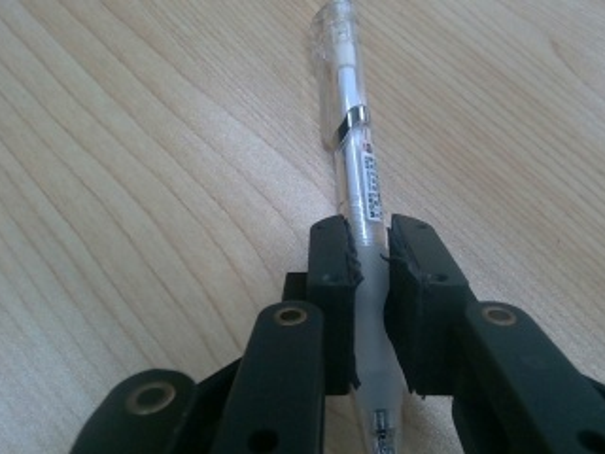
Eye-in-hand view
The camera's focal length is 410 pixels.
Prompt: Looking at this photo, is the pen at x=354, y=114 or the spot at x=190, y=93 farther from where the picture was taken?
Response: The spot at x=190, y=93.

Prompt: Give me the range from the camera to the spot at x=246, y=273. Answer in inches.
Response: Roughly 4.6 in.

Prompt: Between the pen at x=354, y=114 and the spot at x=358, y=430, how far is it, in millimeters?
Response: Roughly 79 mm.

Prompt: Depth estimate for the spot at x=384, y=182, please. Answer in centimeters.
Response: Roughly 12.2 cm.

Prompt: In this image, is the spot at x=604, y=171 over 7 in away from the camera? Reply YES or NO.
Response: NO.

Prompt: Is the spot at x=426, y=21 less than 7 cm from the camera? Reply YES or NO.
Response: NO.

